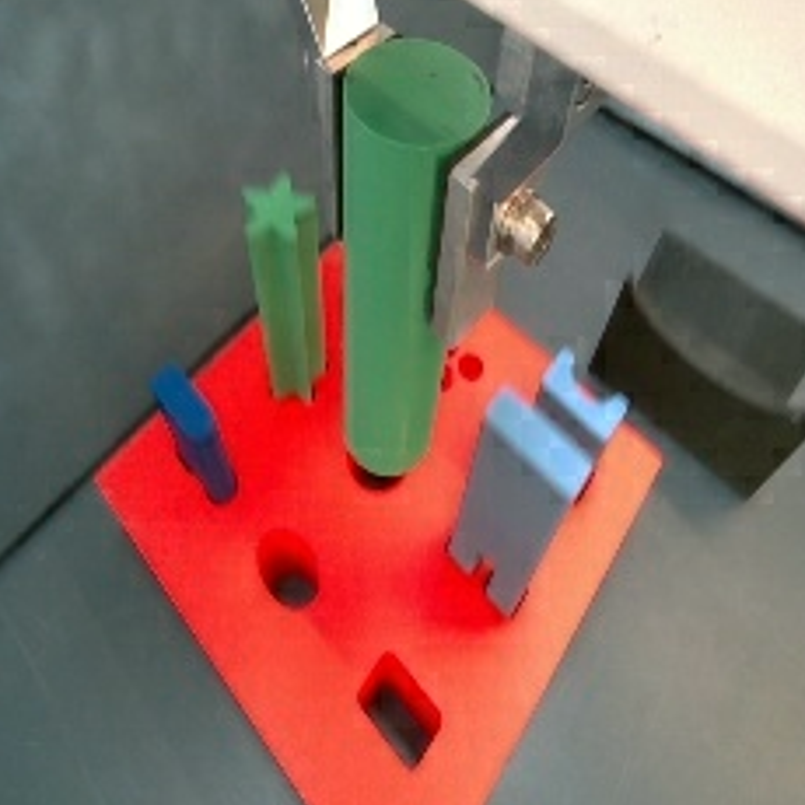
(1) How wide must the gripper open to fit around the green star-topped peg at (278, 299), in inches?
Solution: 1.3 inches
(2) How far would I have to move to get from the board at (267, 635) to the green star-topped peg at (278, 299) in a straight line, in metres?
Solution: My estimate is 0.125 metres.
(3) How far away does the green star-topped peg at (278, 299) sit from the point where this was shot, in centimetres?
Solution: It's roughly 28.1 centimetres from the lens.
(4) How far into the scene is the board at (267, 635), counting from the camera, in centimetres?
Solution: Roughly 26.7 centimetres.
